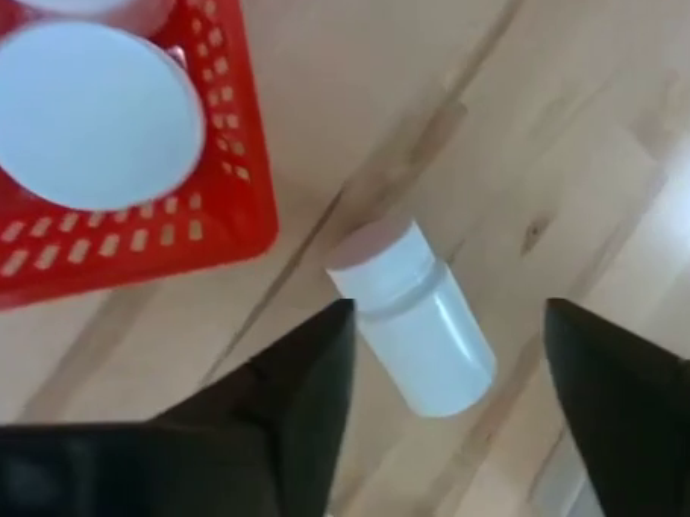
how much left or right till im lined up with the white bottle near (420, 329)
Report lengths in inches. Left by 0.3 in
By how much should the gripper move forward to bring its tips level with the white bottle near (420, 329), in inches? 2.0 in
